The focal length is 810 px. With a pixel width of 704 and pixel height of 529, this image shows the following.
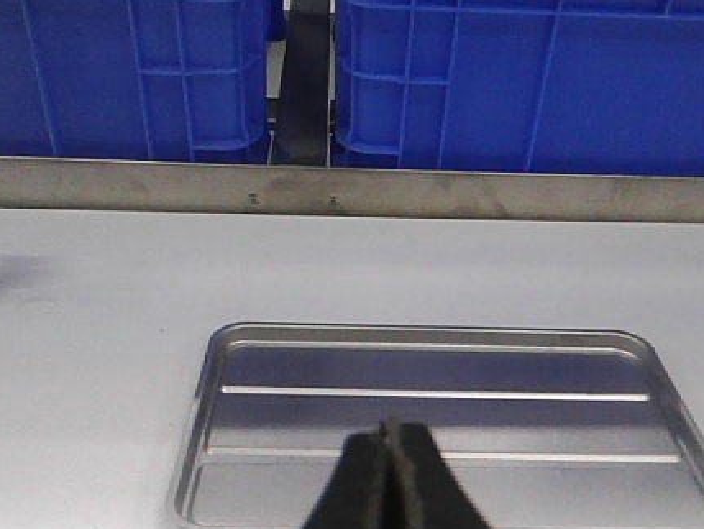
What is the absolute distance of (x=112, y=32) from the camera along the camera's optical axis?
1.703ft

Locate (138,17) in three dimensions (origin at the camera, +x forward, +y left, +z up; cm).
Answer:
(51.2, 13.3, 15.4)

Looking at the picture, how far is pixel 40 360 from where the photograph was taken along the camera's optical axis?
427 millimetres

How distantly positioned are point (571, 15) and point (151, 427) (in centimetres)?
35.1

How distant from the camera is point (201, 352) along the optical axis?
0.437 m

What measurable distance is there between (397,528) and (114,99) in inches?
19.99

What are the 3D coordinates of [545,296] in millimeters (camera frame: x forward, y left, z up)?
(499, -120, -20)

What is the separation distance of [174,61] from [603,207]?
31.7 centimetres

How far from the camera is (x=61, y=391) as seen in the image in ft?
1.328

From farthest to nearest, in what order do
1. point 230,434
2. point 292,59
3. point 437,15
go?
point 292,59 > point 437,15 > point 230,434

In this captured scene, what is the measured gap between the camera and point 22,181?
57.7 cm

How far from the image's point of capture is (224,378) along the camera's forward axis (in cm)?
41.3

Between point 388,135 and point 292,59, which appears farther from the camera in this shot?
point 292,59

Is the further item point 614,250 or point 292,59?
point 292,59

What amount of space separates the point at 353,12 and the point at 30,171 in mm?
251

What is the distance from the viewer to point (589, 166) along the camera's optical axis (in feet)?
1.906

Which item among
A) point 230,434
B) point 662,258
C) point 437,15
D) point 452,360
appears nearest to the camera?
point 230,434

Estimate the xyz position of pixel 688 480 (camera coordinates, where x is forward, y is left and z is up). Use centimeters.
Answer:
(36.1, -15.1, -9.7)

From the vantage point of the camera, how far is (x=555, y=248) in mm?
553

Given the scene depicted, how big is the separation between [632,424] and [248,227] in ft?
0.960

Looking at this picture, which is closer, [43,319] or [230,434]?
[230,434]

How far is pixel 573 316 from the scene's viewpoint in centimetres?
48.0

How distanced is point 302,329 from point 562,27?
0.837 feet
